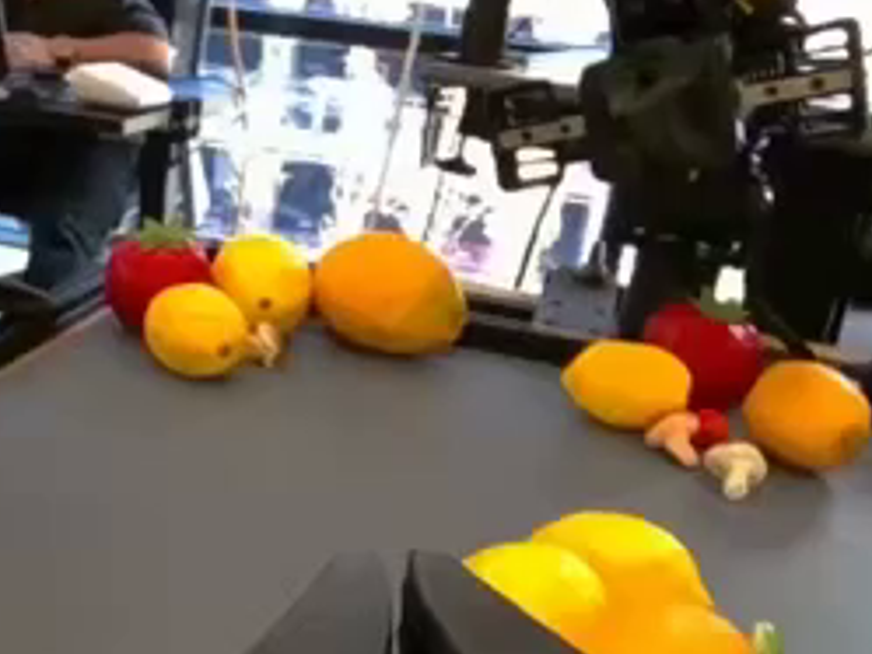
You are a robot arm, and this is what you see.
need width of the orange located at [807, 410]
Answer in cm. A rough figure will do. 6 centimetres
What distance separates the orange located at [807, 410] from the camera (cm)? A rough figure will do. 61 centimetres
